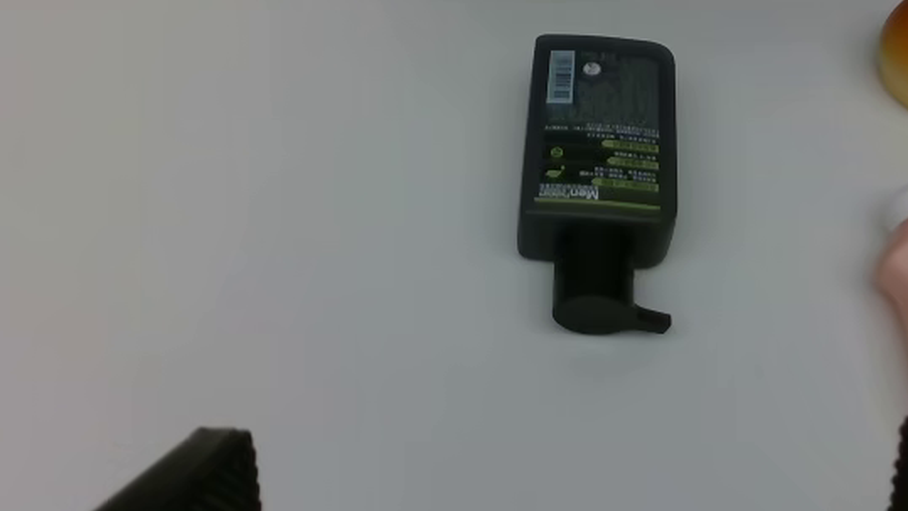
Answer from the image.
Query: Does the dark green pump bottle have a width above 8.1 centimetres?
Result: no
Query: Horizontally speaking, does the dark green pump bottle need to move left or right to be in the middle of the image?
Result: left
